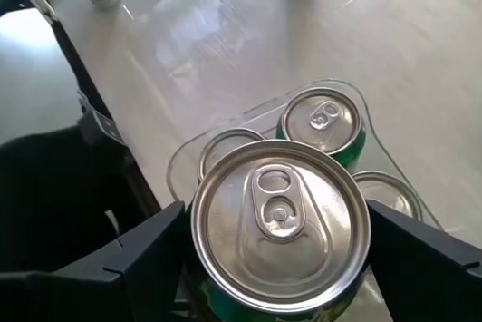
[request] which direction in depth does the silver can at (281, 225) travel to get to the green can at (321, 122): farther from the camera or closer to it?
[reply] farther
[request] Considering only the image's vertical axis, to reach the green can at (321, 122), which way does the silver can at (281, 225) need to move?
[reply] up
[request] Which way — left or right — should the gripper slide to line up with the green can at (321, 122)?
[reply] right
